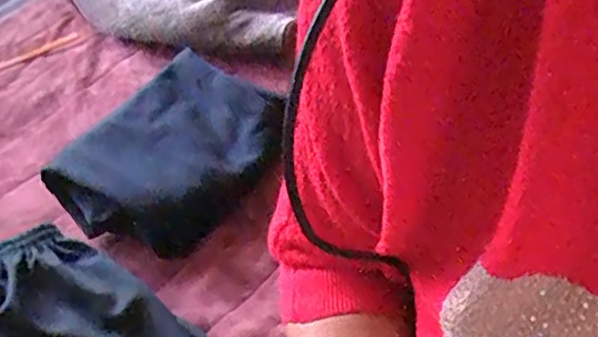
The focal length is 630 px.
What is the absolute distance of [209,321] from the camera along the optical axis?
2.327 feet

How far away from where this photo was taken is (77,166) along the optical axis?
2.729 feet

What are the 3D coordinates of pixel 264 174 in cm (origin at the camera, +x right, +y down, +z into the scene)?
(-4.5, 0.8, 82.0)

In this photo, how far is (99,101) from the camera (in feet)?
3.36

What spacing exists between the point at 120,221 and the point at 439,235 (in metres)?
0.58

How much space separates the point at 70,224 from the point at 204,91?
26.0cm

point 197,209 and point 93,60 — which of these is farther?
point 93,60

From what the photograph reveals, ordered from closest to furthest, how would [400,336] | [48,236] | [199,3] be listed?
1. [400,336]
2. [48,236]
3. [199,3]

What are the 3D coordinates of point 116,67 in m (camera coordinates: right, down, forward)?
(-0.308, -0.171, 1.063)

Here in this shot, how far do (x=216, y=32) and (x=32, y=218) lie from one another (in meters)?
0.38

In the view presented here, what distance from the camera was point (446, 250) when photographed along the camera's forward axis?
1.056 ft

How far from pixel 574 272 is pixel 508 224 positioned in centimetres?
4.0

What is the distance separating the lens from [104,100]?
102.9 centimetres

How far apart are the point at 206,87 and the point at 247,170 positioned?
0.16 meters

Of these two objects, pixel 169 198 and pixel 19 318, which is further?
pixel 169 198

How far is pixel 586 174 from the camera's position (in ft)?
0.79

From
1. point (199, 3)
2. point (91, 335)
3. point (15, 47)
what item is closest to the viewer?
point (91, 335)

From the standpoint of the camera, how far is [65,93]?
3.372 feet

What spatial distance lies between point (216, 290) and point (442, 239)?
473 mm

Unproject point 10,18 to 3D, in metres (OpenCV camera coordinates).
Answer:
(-0.541, -0.281, 1.181)

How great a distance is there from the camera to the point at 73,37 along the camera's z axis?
3.734 ft

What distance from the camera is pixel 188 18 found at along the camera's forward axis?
0.99 m

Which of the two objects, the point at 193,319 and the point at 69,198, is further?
the point at 69,198
